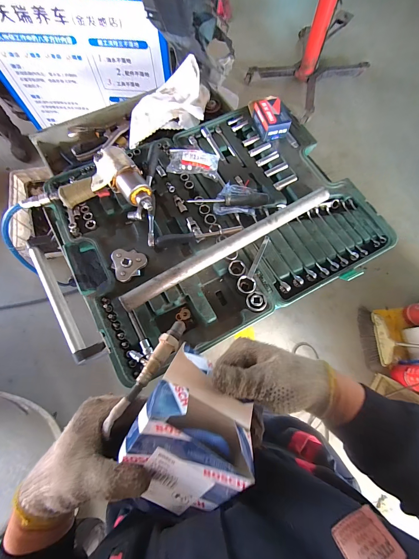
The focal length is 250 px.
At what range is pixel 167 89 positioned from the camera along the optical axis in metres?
0.820

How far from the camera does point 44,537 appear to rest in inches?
10.02

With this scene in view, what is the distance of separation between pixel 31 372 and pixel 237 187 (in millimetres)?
1615

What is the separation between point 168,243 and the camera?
1.879ft

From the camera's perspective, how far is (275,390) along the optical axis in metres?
0.254

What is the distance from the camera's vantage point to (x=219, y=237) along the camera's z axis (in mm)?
562

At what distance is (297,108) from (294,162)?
190.8cm

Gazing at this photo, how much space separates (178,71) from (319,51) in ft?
5.549

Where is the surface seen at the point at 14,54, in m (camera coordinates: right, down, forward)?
(-0.848, -0.978, 1.104)

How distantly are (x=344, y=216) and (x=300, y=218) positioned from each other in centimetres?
10.7

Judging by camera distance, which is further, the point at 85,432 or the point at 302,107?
the point at 302,107

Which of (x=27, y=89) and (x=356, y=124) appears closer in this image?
(x=27, y=89)

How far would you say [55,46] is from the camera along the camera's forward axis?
1.084 metres

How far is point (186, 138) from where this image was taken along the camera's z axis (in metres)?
0.708

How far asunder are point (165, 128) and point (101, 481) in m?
0.852

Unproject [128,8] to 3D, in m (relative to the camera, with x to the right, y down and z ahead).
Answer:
(-0.304, -1.017, 0.951)

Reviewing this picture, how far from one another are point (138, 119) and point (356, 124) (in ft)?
6.572

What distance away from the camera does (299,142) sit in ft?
2.274

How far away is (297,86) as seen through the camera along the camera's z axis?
205.8 cm

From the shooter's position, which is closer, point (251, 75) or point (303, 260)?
point (303, 260)

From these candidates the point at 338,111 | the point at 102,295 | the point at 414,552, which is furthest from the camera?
the point at 338,111

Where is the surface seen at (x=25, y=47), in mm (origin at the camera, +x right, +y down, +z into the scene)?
(-786, -993, 1087)

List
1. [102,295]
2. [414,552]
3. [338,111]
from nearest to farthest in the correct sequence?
1. [414,552]
2. [102,295]
3. [338,111]
